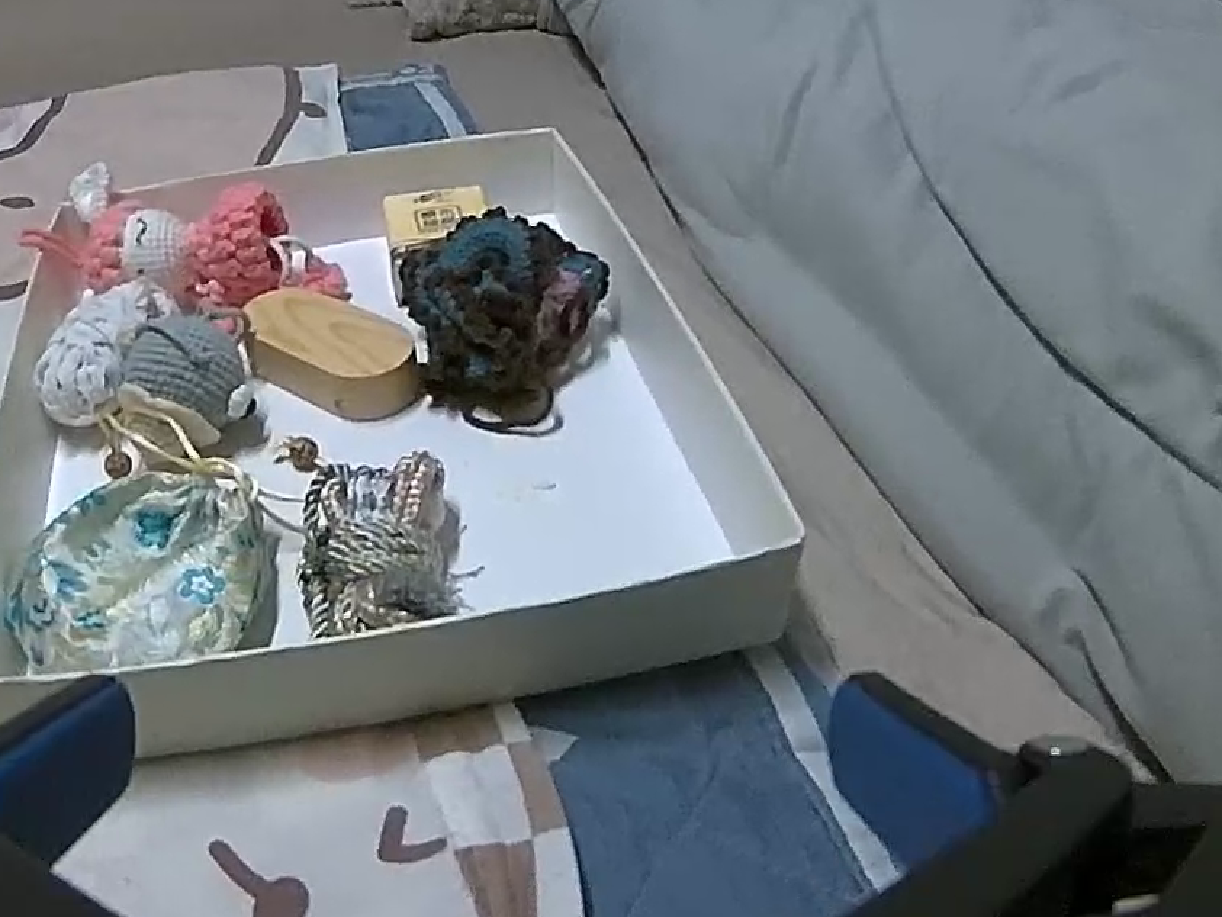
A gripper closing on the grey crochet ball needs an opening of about 2.1 in.
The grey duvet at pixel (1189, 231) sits 12.5 in from the camera.
